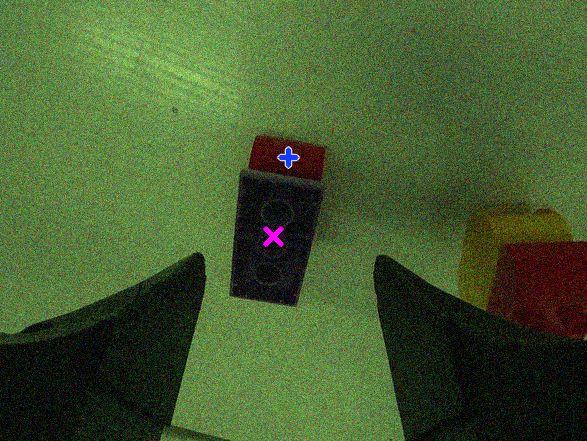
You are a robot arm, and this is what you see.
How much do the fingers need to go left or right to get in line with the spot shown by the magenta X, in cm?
left: 0.6

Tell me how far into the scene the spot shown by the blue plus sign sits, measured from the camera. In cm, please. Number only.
15.0

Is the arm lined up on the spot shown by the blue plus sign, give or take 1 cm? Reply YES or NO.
NO

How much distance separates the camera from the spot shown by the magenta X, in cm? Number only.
14.7

